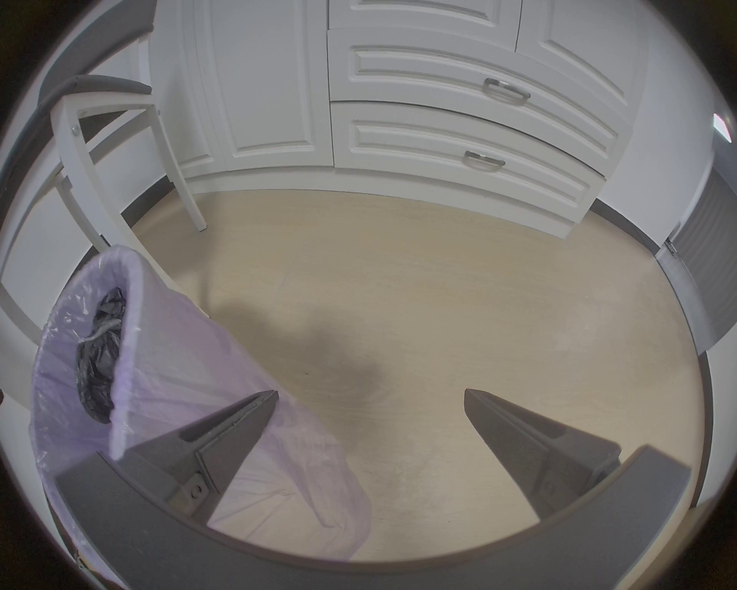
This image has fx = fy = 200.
How far does pixel (x=404, y=473) lie from the point of view of this shot, in mm? Digits only.
Answer: 200
How much farther away does pixel (x=317, y=348) sit than pixel (x=350, y=420), in mm? Digits only.
Answer: 58
Say how far pixel (x=317, y=348) is from pixel (x=528, y=193). Answer in mm. Digits only.
Answer: 665
Looking at this photo, what's the depth of pixel (x=528, y=193), in mm? Digits only.
Answer: 431
From the camera, how far is pixel (x=515, y=296), in mm? Digits only.
Answer: 364
Along the viewing direction, how far away is pixel (x=494, y=224), in mm? Digits only.
Answer: 513
What distance is pixel (x=517, y=342) from the camera at, in mm? Digits only.
Answer: 304
